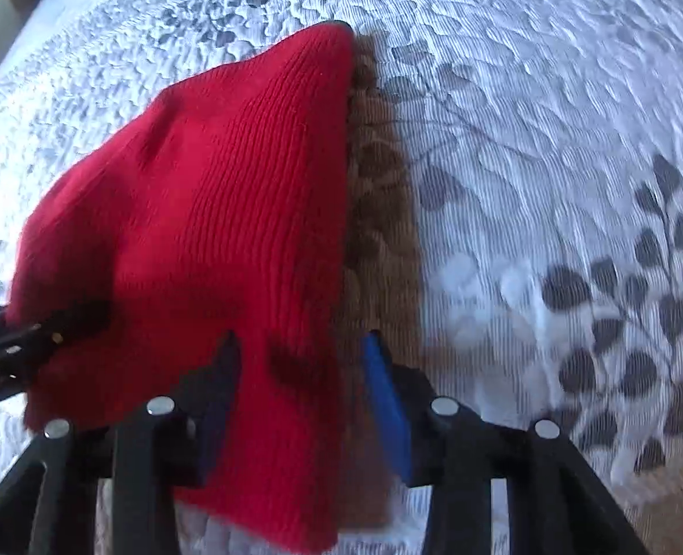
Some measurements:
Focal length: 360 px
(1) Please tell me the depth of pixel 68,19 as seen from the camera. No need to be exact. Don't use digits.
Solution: Forty-one centimetres.
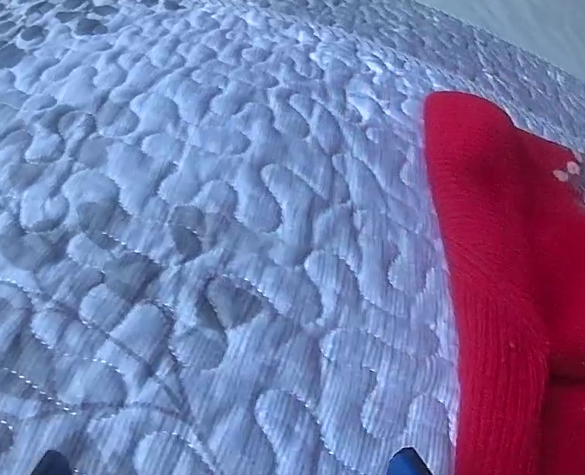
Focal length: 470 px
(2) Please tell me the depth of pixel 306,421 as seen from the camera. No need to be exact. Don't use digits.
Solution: Fourteen centimetres.
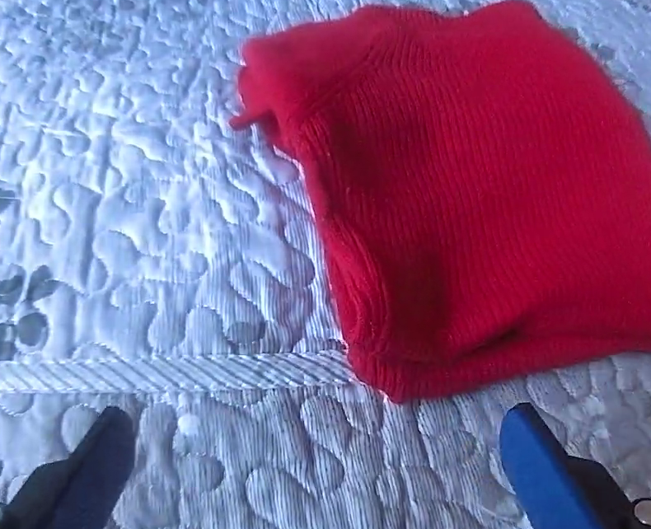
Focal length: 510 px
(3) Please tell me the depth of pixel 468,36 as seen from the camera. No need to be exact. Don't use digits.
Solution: Thirty-one centimetres.
